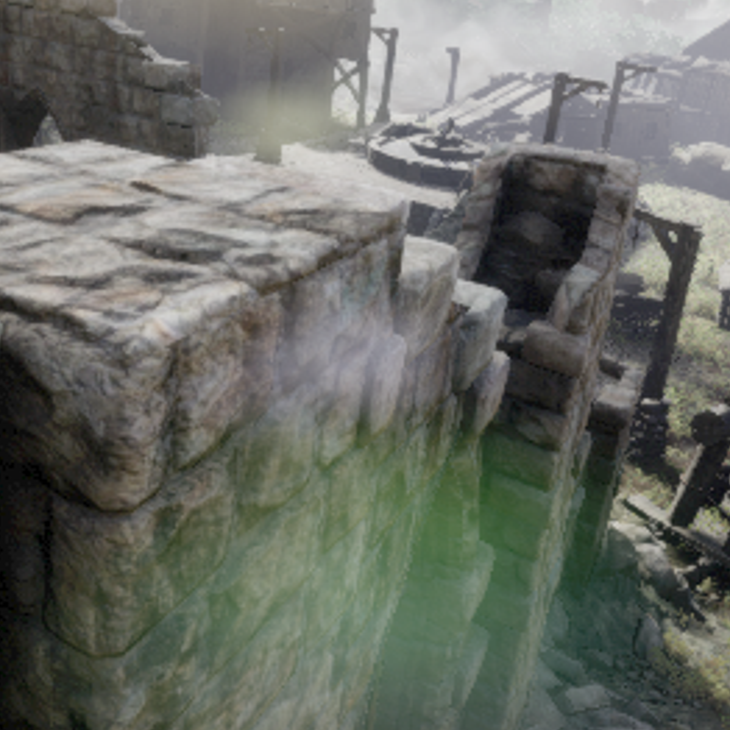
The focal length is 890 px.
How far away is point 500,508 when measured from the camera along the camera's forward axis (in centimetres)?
753

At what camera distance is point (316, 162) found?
32452 millimetres

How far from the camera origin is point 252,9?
43451 mm

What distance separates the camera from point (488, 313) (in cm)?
497

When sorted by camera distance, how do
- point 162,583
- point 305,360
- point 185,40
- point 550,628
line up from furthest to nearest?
point 185,40
point 550,628
point 305,360
point 162,583

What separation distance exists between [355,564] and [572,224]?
17.0 feet

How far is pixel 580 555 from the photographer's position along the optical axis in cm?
1285

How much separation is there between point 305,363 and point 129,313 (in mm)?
653

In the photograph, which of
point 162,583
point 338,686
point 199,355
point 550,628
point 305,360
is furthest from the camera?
point 550,628

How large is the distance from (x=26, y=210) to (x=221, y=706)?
1.35 metres

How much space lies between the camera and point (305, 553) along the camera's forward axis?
8.63ft

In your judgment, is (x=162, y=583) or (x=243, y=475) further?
(x=243, y=475)

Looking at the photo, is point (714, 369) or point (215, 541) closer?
point (215, 541)

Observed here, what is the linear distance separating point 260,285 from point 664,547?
14.4m

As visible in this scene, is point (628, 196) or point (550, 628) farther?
point (550, 628)

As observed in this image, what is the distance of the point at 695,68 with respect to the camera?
5437 centimetres

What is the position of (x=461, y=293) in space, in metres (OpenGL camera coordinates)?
(0.54, 0.44, -5.11)

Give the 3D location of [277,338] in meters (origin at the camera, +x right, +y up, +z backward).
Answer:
(-0.21, 0.07, -2.07)

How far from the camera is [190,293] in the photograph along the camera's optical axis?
181cm

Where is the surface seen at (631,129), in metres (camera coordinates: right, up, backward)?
(14.42, 13.02, -47.88)

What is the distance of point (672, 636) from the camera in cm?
1340

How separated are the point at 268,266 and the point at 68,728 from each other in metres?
1.05

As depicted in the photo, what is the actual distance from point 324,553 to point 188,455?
3.37ft
